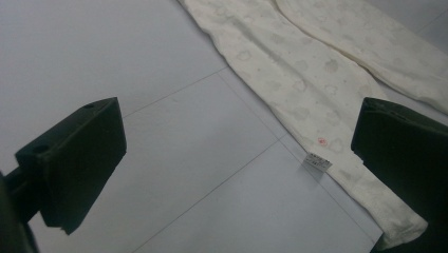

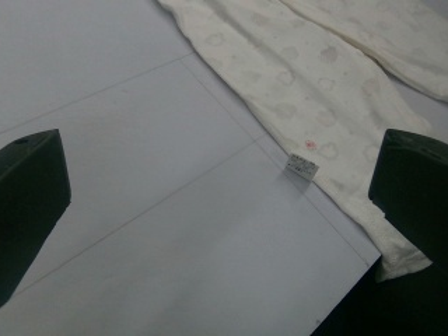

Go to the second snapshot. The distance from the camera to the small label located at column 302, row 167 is 7.9 inches.
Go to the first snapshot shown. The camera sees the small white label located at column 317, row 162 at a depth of 7.4 inches.
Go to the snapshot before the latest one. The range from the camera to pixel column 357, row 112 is 9.2 inches.
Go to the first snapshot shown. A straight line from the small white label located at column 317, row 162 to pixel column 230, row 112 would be 3.4 inches long.
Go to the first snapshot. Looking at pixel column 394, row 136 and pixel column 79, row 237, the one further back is pixel column 79, row 237.
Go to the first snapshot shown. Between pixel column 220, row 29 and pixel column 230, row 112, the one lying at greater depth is pixel column 220, row 29.
